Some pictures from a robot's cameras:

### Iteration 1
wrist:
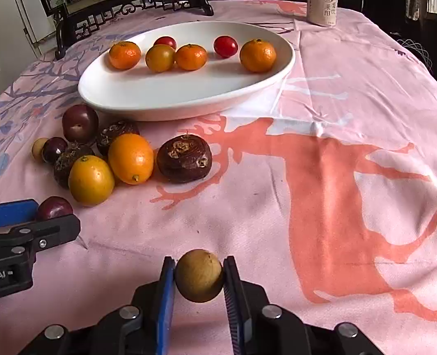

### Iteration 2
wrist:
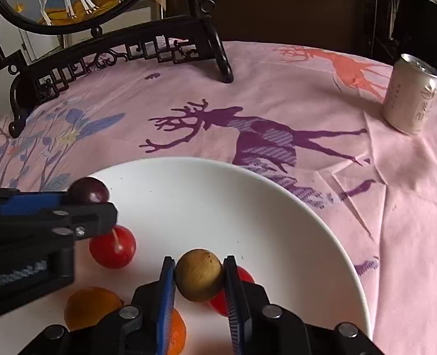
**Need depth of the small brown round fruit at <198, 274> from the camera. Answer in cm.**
I'd say 10.1 cm.

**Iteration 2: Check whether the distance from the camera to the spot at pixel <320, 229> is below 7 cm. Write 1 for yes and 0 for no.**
0

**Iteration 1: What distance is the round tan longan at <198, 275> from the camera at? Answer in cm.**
Roughly 10.1 cm.

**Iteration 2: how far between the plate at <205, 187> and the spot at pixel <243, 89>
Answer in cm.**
It's about 19.6 cm.

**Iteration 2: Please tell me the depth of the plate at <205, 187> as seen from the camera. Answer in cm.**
18.2 cm, roughly.

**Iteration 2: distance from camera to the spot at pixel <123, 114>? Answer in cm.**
Close to 30.1 cm.

